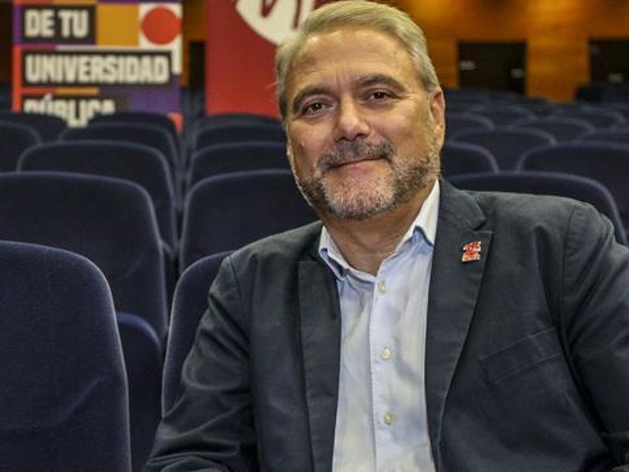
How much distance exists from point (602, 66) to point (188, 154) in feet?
48.8

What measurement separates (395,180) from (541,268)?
247 mm

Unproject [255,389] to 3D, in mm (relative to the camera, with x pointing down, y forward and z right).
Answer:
(222, 1636, -86)

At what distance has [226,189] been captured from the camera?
10.6 feet

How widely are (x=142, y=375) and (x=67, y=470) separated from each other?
0.50m

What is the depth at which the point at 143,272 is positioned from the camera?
3054 millimetres

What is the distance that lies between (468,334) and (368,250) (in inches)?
9.4

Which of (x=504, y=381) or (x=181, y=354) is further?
(x=181, y=354)

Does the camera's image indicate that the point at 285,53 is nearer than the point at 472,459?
No

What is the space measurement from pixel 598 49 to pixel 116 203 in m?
18.3

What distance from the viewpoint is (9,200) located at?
2995mm

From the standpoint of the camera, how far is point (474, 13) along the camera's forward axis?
20597 mm

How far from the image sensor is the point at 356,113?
173 cm

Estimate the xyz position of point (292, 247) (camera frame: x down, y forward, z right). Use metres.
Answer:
(0.02, 1.75, -0.04)

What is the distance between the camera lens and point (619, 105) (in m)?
11.3

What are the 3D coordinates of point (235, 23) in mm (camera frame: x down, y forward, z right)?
(-1457, 7770, -543)

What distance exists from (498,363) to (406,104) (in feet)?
1.41

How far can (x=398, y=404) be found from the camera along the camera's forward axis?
5.22 feet

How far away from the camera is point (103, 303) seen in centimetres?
164

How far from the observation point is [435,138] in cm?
180

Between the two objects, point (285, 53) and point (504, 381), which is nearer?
point (504, 381)
